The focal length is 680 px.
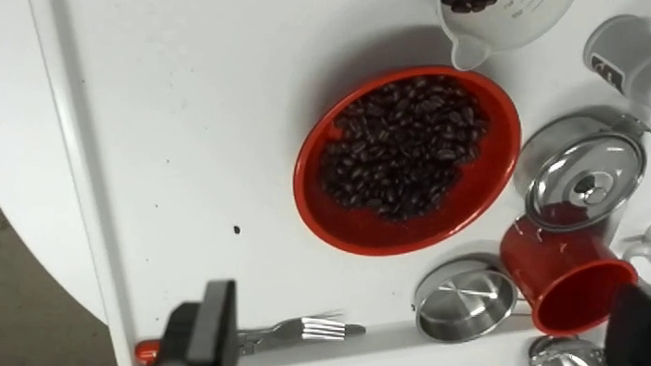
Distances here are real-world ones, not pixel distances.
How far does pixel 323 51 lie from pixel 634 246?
36.9cm

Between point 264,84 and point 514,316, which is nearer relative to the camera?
point 264,84

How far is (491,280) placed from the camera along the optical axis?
629 millimetres

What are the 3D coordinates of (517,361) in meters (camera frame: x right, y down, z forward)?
(0.221, 0.207, 0.785)

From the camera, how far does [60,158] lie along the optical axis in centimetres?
47.9

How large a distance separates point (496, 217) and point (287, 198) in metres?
0.189

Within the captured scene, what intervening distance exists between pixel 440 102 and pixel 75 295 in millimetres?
338

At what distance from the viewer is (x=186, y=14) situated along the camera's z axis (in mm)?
433

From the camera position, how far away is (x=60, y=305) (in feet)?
5.191

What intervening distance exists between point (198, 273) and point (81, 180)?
143 mm

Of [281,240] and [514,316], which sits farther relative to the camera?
[514,316]

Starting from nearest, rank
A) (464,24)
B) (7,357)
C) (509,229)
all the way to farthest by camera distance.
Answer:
(464,24), (509,229), (7,357)

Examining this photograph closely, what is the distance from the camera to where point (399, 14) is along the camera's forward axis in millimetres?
468

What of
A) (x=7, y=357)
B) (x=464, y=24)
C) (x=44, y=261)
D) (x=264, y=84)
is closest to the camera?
(x=464, y=24)

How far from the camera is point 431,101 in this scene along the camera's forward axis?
48.8 centimetres

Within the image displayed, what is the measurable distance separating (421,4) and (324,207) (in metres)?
0.158

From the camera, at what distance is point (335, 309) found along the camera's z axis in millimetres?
638

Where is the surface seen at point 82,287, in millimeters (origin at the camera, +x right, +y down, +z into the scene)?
(-204, 88, 557)

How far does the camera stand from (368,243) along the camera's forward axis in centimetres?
52.1

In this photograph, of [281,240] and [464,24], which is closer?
[464,24]

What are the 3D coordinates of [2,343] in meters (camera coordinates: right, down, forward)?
(-0.793, 0.393, 1.609)

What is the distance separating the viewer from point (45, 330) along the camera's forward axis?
1.619m

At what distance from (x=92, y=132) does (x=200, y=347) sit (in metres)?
0.378
